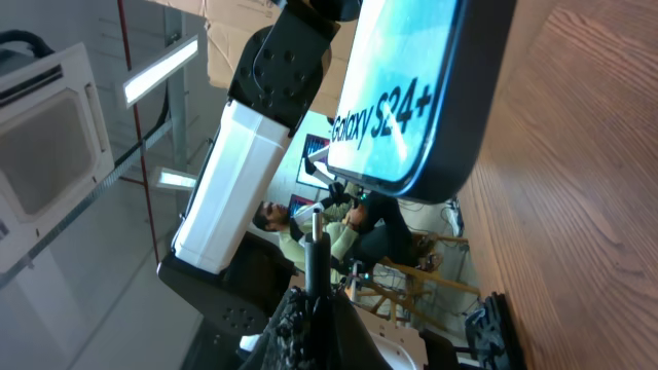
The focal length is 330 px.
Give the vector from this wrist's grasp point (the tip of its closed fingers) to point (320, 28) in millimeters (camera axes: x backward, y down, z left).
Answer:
(-139, -144, 4)

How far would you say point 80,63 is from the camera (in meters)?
2.182

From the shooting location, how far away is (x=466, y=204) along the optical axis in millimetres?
743

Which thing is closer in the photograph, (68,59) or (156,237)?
(68,59)

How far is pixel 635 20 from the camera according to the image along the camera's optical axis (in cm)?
43.6

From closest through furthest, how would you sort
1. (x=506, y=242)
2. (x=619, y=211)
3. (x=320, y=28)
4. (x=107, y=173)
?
1. (x=320, y=28)
2. (x=619, y=211)
3. (x=506, y=242)
4. (x=107, y=173)

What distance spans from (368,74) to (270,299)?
1.009 feet

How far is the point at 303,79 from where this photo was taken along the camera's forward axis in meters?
0.224

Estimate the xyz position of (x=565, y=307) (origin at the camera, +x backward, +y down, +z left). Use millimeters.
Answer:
(-409, 154, -297)

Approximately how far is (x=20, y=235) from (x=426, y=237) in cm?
263.4

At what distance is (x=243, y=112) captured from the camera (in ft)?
0.809

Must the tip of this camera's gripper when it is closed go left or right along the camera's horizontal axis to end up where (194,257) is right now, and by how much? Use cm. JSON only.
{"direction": "left", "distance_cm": 12.5}

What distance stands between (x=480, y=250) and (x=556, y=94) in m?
0.300

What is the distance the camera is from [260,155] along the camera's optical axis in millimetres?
264

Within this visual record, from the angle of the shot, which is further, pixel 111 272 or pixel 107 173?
pixel 111 272

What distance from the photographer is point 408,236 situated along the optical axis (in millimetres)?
2247

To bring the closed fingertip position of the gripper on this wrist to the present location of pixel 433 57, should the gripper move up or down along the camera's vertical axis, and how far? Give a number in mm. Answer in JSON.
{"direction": "up", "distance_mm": 52}

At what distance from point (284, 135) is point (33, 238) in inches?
107.02

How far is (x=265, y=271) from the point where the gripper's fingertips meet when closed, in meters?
0.284

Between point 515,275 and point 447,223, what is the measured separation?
2314mm

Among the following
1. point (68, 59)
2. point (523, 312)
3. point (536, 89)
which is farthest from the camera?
point (68, 59)

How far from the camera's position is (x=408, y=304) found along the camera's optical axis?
7.926 ft

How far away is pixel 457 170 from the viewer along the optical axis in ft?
0.141

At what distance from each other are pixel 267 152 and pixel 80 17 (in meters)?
3.286

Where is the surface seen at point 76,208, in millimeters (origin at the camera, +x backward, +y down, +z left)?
(-2760, 206, 2082)

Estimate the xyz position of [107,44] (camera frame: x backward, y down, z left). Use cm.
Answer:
(-294.7, -123.8, 194.8)
